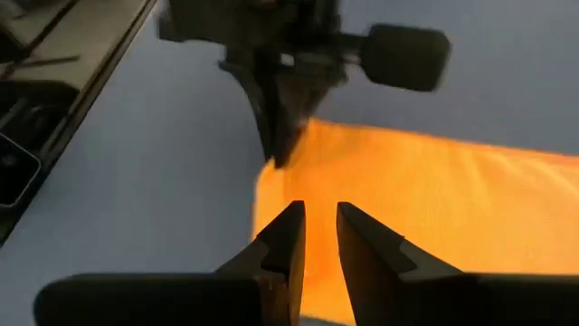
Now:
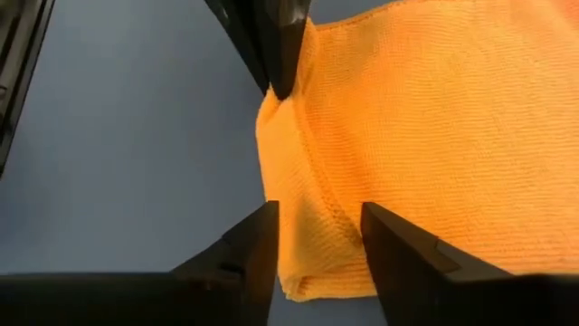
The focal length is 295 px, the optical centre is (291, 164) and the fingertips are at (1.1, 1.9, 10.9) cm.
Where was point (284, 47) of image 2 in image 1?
[288, 140]
